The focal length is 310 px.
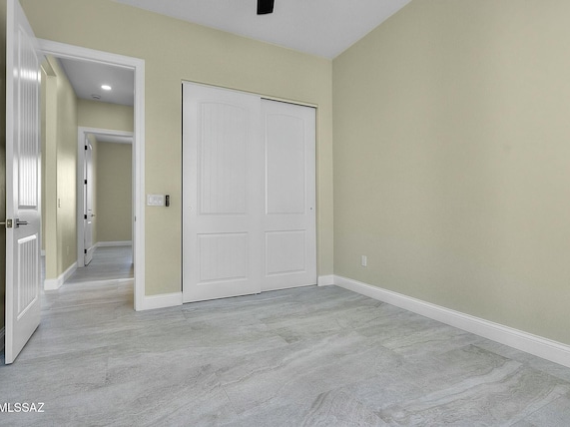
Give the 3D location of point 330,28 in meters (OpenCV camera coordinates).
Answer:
(0.50, -2.04, 3.46)

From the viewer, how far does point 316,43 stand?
3747mm

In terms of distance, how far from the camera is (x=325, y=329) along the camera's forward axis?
2.59 meters

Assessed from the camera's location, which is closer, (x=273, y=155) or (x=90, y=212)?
(x=273, y=155)

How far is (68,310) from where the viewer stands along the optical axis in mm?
3001

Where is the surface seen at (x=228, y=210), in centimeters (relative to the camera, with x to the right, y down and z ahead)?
(-64, -4, 350)

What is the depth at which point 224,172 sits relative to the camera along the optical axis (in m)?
3.47

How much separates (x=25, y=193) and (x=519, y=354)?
359 centimetres

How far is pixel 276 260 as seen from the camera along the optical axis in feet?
12.6

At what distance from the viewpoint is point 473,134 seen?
8.34 ft

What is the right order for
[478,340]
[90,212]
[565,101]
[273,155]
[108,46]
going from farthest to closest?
1. [90,212]
2. [273,155]
3. [108,46]
4. [478,340]
5. [565,101]

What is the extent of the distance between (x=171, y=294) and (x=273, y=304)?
1.05m

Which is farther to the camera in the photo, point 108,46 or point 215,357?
point 108,46

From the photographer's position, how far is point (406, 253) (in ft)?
10.3

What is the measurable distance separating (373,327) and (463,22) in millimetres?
2627

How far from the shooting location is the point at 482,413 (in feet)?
5.03

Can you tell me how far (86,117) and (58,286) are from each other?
3054 millimetres

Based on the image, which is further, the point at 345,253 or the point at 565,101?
the point at 345,253

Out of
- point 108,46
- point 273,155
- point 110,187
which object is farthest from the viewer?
point 110,187

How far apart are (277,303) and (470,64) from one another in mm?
2776

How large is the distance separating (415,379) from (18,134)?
288 cm

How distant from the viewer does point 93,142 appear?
718 centimetres

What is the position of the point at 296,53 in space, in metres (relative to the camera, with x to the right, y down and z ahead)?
(0.14, -2.00, 3.90)
